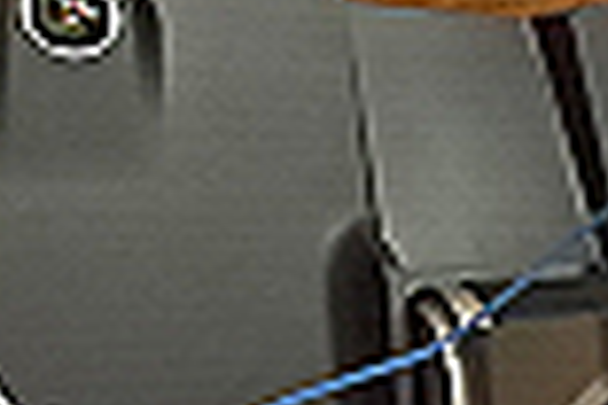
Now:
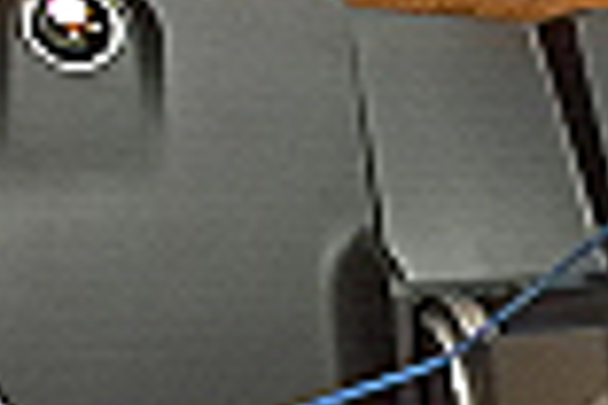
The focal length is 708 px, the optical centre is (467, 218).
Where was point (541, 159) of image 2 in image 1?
[536, 151]
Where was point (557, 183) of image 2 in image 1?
[550, 174]
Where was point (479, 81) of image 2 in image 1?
[474, 67]
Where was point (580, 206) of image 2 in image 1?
[572, 192]
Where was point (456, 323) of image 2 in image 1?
[439, 296]
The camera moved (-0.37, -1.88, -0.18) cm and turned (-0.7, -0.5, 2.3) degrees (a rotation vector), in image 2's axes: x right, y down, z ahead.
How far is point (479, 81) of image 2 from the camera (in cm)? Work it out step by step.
Same point in image 1: (474, 67)
Lens distortion: small
Corrected for the turn = (474, 67) rotated by (0.7, 0.5, -2.3) degrees = (474, 58)
Shift in y = 58 − 81 = -23 px
Pixels from centre = 58 − 218 = -160 px
Depth = (focal length × move down − pixels from centre × move ahead) ÷ shift = (708 × (-1.88) − (-160) × (-0.18)) ÷ (-23) = (-1331.04 − 28.8) ÷ (-23) = -1359.84 ÷ (-23) = 59.1 cm
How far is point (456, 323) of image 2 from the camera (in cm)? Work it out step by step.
Same point in image 1: (439, 296)
Lens distortion: small
Corrected for the turn = (439, 296) rotated by (0.7, 0.5, -2.3) degrees = (448, 288)
Shift in y = 288 − 323 = -35 px
Pixels from centre = 288 − 218 = 70 px
Depth = (focal length × move down − pixels from centre × move ahead) ÷ shift = (708 × (-1.88) − 70 × (-0.18)) ÷ (-35) = (-1331.04 − (-12.6)) ÷ (-35) = -1318.44 ÷ (-35) = 37.7 cm
